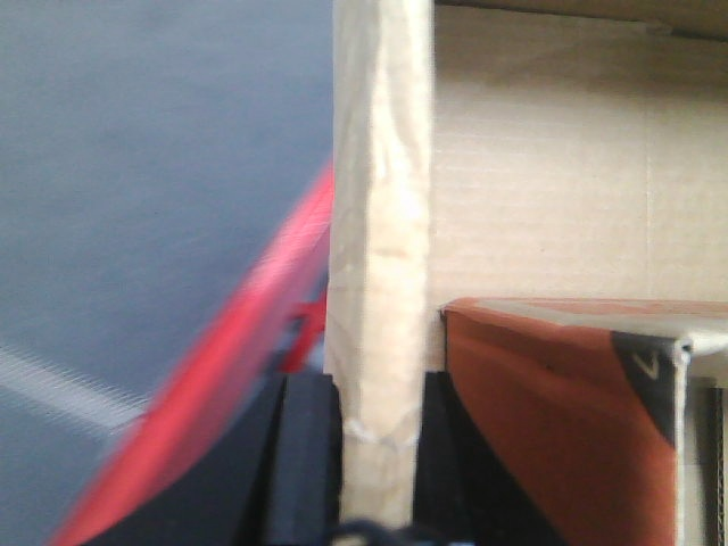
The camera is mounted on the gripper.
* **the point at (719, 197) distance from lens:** 29.3 centimetres
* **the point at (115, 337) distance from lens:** 48.3 centimetres
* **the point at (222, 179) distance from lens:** 60.7 centimetres
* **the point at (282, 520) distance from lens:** 7.3 centimetres
